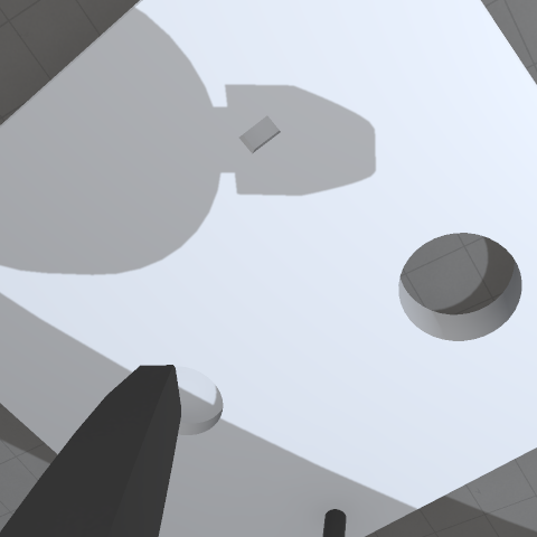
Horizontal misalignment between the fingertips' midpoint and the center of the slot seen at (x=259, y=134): 4 centimeters
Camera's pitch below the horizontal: 62°
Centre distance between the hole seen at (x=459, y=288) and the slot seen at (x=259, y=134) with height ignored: 7 centimeters
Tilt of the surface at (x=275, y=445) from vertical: 90°
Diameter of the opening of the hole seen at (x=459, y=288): 3 centimeters
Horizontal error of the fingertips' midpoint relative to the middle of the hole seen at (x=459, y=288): 3 centimeters
